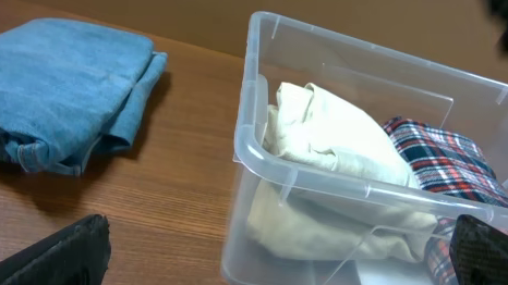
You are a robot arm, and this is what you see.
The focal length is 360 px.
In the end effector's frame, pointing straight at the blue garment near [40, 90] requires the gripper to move down.
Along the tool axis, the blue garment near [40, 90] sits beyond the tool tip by 21.1 cm.
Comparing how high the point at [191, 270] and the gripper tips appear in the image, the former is lower.
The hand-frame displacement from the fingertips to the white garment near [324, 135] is 3.9 cm right, 10.0 cm down and 22.0 cm forward.
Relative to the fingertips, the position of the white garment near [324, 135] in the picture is higher.
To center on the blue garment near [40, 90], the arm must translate left.
